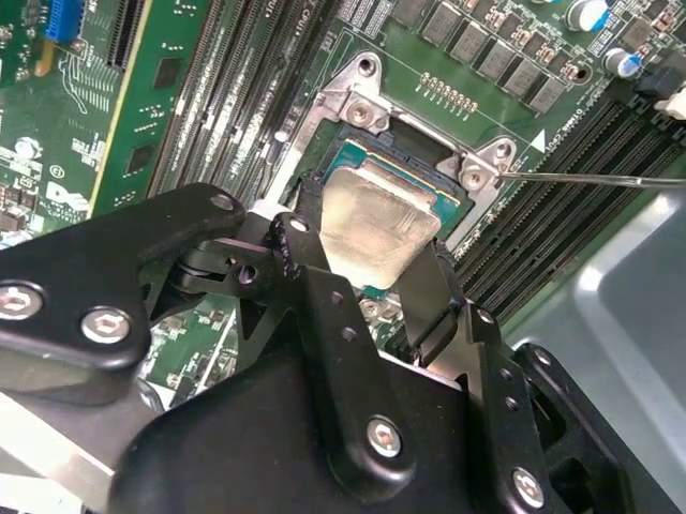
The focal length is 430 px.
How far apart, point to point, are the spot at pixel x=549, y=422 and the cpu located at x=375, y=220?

Roughly 78 mm.

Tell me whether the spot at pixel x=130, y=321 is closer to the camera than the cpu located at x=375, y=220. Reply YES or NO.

YES.

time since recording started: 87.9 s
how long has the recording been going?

87.9 seconds

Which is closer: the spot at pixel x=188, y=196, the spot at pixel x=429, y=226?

Pretty sure it's the spot at pixel x=188, y=196.

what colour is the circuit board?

the circuit board is green.

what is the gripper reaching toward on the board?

it's reaching toward the cpu at the socket on the motherboard.

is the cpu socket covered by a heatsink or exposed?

it's exposed, with no heatsink on top.

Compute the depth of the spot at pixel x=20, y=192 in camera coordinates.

It's roughly 161 mm from the lens.

